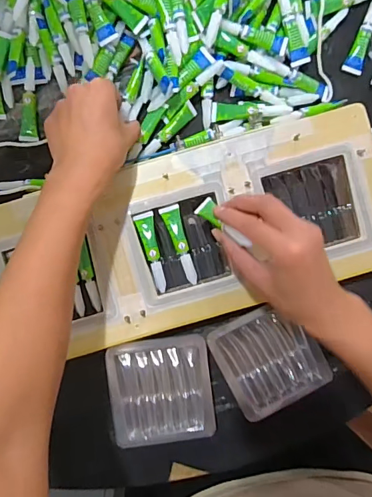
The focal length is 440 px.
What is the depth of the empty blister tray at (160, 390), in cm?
45.5
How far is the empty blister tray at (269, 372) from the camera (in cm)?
46.4
